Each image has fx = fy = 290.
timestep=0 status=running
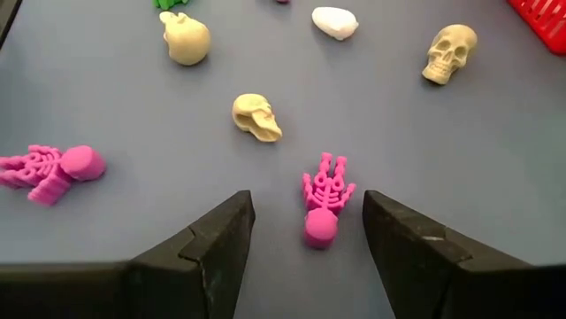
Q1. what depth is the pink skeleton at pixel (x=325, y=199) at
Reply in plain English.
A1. The pink skeleton at pixel (x=325, y=199) is at a depth of 0.101m.

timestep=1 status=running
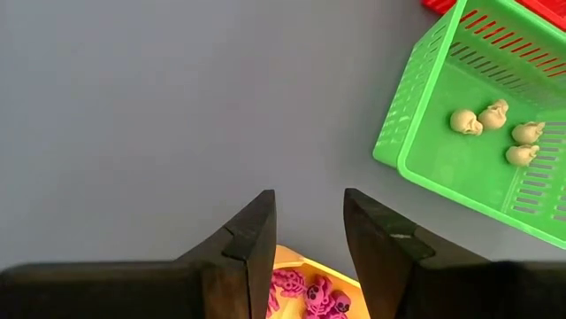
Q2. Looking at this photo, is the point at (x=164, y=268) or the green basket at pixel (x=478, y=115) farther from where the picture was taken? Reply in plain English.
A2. Given the point at (x=164, y=268) and the green basket at pixel (x=478, y=115), the farther one from the lens is the green basket at pixel (x=478, y=115).

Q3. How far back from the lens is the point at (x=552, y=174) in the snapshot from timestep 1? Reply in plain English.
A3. The distance from the camera to the point at (x=552, y=174) in the snapshot from timestep 1 is 0.207m.

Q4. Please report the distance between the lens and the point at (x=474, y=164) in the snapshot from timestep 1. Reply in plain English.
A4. The point at (x=474, y=164) in the snapshot from timestep 1 has a depth from the camera of 0.218m.

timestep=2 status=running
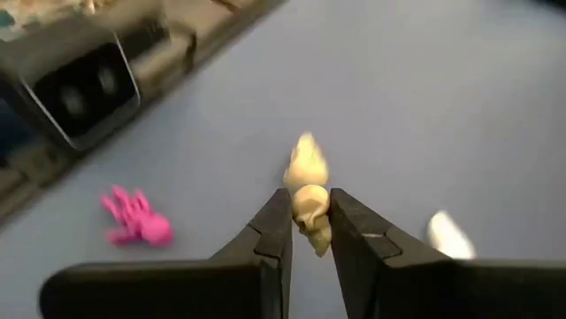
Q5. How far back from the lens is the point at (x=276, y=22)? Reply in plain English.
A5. In this image, the depth of the point at (x=276, y=22) is roughly 0.236m.

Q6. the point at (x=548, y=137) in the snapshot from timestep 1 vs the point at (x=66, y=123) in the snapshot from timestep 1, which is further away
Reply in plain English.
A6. Of the point at (x=548, y=137) in the snapshot from timestep 1 and the point at (x=66, y=123) in the snapshot from timestep 1, the camera is farther from the point at (x=548, y=137) in the snapshot from timestep 1.

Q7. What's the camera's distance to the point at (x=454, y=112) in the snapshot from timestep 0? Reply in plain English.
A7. The estimated depth of the point at (x=454, y=112) in the snapshot from timestep 0 from the camera is 0.135m.

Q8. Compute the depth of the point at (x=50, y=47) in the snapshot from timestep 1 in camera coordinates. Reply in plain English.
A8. The depth of the point at (x=50, y=47) in the snapshot from timestep 1 is 0.163m.

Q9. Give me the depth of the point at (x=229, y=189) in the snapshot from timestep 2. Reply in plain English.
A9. The point at (x=229, y=189) in the snapshot from timestep 2 appears at a camera distance of 0.149m.

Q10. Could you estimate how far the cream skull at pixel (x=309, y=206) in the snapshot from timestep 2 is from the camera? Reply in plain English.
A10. In camera coordinates, the cream skull at pixel (x=309, y=206) in the snapshot from timestep 2 has a depth of 0.100m.

